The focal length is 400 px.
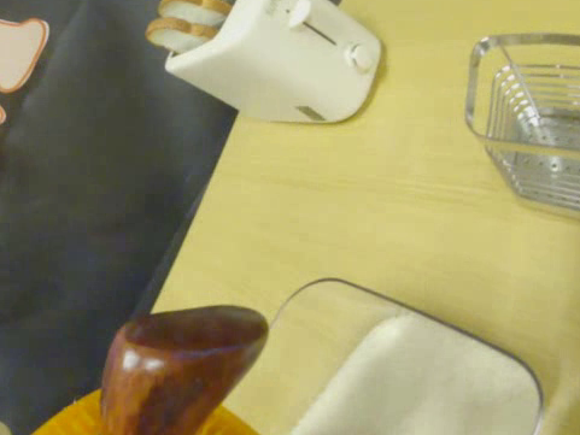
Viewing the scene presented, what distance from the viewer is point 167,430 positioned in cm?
7.2

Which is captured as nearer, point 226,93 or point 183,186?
point 226,93

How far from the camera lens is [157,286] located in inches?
26.46

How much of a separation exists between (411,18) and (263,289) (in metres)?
0.437

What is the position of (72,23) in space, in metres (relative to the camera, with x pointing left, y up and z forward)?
(0.310, 0.367, 0.472)

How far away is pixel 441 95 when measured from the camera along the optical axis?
0.370m

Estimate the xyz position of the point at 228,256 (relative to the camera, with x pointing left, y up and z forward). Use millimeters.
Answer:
(83, -59, 514)

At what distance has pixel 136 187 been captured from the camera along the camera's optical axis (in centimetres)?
60.4

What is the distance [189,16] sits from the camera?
361 mm

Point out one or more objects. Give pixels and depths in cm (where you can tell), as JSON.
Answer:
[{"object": "wooden table", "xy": [398, 188], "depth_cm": 37.3}, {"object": "spoon", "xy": [169, 378], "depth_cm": 6.6}, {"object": "rice dish", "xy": [411, 410], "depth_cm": 25.7}, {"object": "white toaster", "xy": [273, 47], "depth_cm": 31.6}, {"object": "wire chopstick holder", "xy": [561, 125]}]

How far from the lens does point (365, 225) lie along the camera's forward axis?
0.384 m

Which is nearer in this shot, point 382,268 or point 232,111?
point 382,268

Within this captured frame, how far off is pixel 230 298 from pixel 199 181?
286mm

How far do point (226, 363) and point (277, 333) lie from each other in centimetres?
34.5

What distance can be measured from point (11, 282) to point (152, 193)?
30.6cm

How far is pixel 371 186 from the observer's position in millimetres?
398

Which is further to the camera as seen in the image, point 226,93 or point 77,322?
point 77,322

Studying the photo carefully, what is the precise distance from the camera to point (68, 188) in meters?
0.535
